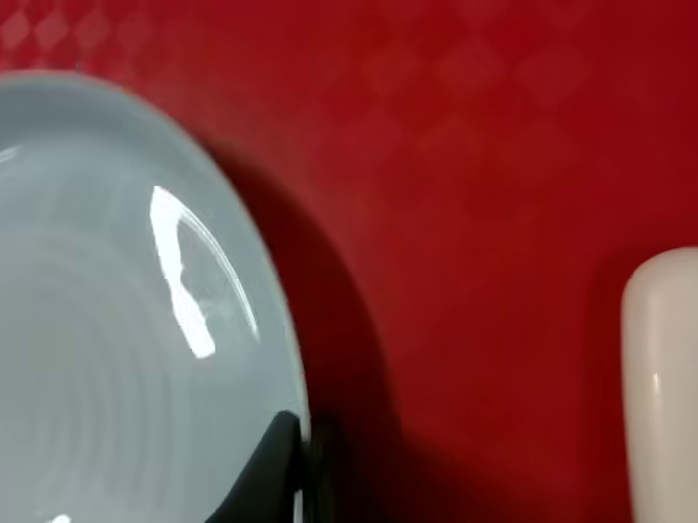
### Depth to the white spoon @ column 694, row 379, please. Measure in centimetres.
~8.2 centimetres

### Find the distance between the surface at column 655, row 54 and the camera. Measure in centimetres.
~9.9 centimetres

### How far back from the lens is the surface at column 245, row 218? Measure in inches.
~4.2 inches

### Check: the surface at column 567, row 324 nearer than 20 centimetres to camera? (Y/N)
Y

